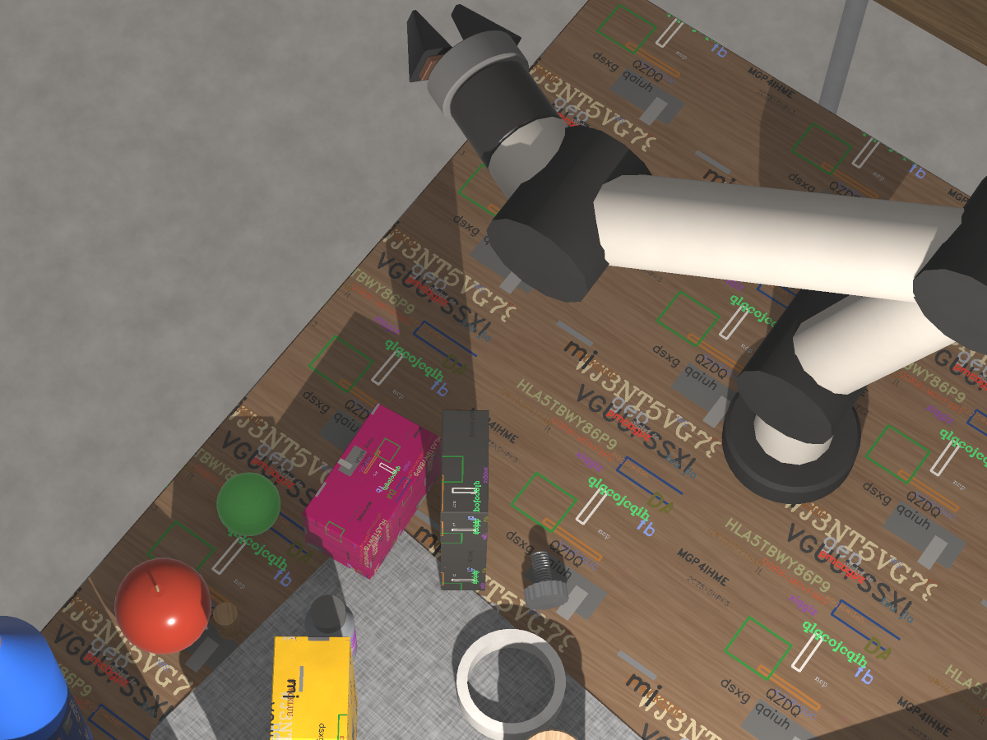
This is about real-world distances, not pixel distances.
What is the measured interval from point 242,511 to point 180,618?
0.381ft

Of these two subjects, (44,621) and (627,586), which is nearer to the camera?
(627,586)

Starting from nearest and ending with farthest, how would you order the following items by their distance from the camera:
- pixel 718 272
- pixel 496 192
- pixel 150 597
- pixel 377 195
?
pixel 718 272
pixel 150 597
pixel 496 192
pixel 377 195

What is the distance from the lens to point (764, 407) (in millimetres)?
1977

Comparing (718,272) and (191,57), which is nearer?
(718,272)

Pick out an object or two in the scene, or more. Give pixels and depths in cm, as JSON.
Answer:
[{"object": "cylinder", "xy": [227, 621], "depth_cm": 200.4}]

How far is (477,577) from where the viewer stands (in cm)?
202.7

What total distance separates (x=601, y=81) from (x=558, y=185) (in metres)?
0.552

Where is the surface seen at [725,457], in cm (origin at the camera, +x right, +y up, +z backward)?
(21.2, -8.0, -211.2)

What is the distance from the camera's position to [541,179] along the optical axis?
1.775 metres

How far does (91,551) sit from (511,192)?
55.97 inches

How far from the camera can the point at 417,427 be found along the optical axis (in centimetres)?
204.6

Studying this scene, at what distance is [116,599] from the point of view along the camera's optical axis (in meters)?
1.993

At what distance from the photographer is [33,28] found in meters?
3.418

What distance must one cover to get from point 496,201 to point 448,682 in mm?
488

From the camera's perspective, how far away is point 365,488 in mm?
2020

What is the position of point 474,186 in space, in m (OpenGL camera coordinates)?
(-0.019, 0.178, -2.240)

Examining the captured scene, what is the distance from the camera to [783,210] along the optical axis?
5.613 feet
